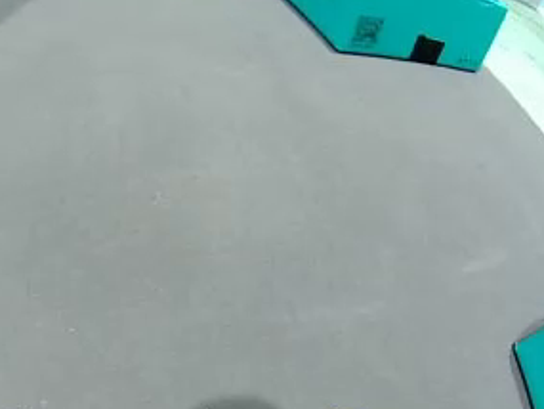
Question: Give me the depth of the spot at pixel (x=27, y=251). Report lengths in centimeters. Number only.
Answer: 24.7

Question: Let me know how far beyond the spot at pixel (x=241, y=81) the spot at pixel (x=153, y=20) sits along the viewing direction. Report lengths in centimeters. Number only.
Answer: 6.7

Question: Estimate depth: the spot at pixel (x=159, y=335). Report lengths in centimeters. Number only.
Answer: 23.4

Question: How far off is the spot at pixel (x=182, y=31) from whoever took this picture, in centimeters? Number only.
Answer: 47.6

Question: Could you estimate how far the spot at pixel (x=224, y=388) is from the camera, in centimeters? Number only.
Answer: 22.2

Question: Say the depth of the spot at pixel (x=397, y=383). Report lengths in centimeters. Number only.
Answer: 25.1

Question: Distance, the spot at pixel (x=241, y=81) to the spot at pixel (x=153, y=20), in centimeters? Number only.
Answer: 17.9

